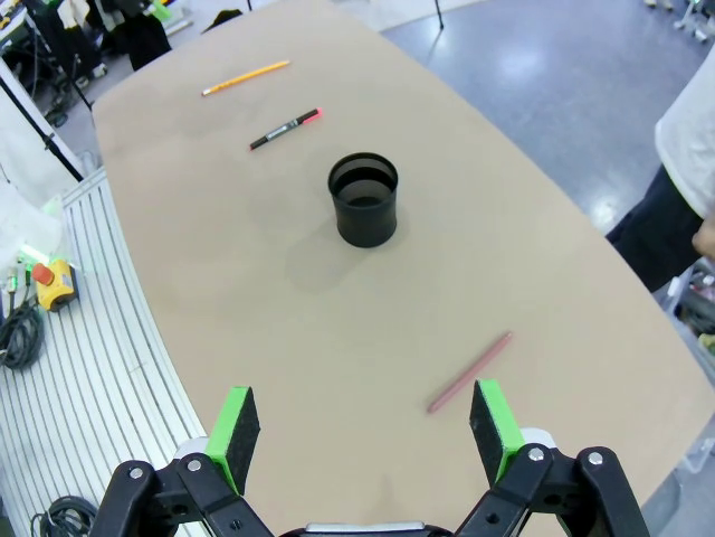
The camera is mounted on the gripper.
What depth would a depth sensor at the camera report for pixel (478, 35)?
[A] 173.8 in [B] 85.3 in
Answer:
B
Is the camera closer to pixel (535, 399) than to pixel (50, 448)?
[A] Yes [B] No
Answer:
A
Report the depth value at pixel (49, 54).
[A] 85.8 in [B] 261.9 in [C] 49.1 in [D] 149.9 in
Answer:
A
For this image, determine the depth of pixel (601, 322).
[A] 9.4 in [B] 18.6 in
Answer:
B
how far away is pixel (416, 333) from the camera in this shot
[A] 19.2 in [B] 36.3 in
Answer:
A
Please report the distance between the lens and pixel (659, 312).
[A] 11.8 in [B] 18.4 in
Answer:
B
